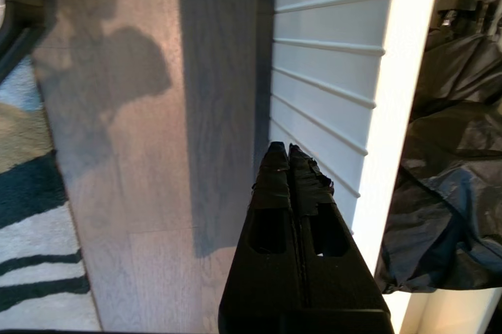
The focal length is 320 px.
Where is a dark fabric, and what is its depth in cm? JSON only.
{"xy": [469, 178], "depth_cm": 18.0}
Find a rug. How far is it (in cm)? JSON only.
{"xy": [13, 276], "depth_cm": 54.4}
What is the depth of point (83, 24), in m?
0.44
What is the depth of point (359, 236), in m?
0.15
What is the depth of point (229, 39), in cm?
49.0
